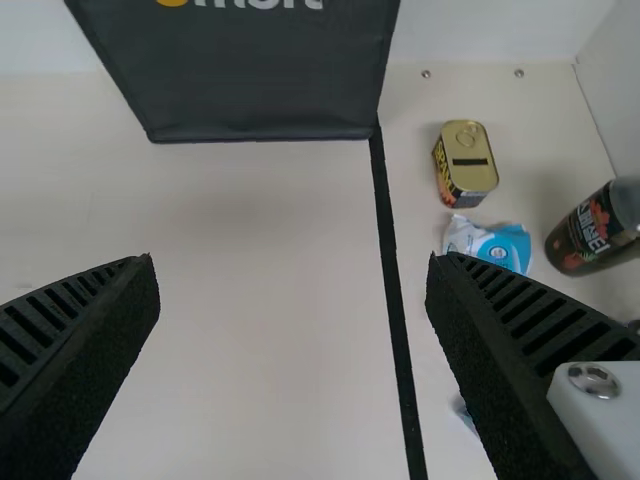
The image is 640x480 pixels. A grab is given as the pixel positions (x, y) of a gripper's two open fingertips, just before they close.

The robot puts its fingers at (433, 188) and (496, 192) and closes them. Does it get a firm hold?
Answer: Yes

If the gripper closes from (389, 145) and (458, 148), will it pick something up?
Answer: No

